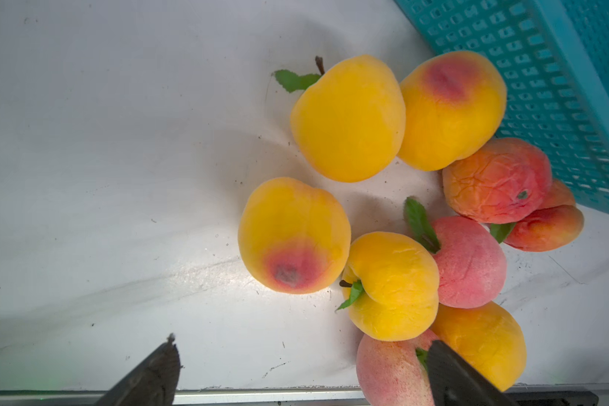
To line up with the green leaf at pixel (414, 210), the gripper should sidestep right.
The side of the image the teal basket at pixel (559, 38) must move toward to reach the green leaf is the left.
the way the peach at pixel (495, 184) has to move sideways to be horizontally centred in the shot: left.
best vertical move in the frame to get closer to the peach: up
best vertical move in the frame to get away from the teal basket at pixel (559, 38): down
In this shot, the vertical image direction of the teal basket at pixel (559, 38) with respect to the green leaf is up.
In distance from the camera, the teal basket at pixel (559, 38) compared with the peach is closer.
